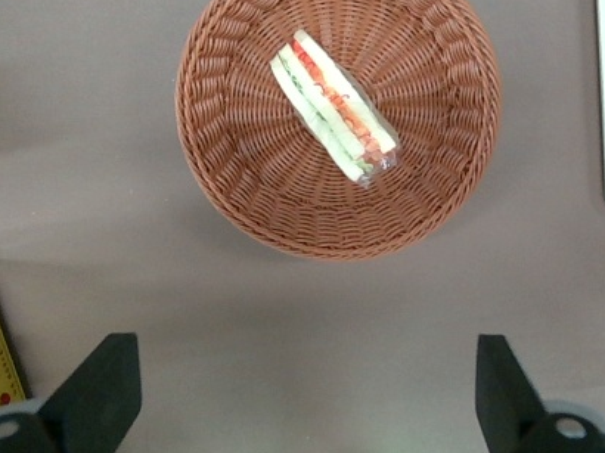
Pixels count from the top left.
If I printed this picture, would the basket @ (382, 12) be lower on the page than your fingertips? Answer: no
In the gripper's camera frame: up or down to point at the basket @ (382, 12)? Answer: up
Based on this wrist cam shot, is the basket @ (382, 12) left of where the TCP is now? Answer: no
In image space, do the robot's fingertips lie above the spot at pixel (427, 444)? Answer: yes
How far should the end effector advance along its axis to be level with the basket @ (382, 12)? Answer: roughly 15.7 inches
